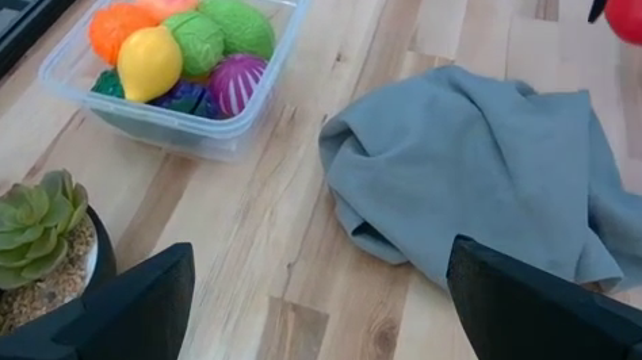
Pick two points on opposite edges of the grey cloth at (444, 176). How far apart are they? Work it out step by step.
True size ~ 19.1 cm
Opposite edges: (325, 174), (618, 179)
Apparent size = sqrt((618 - 325)**2 + (179 - 174)**2) = 293 px
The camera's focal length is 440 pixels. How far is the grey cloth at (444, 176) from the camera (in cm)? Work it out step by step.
Distance from the camera = focal length * true size / apparent size = 440 * 19.1 / 293 = 28.7 cm
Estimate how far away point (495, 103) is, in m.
0.29
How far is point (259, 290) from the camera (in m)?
0.29
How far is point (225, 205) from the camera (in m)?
0.33
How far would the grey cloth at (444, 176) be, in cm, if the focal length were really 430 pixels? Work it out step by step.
Distance from the camera = focal length * true size / apparent size = 430 * 19.1 / 293 = 28.0 cm
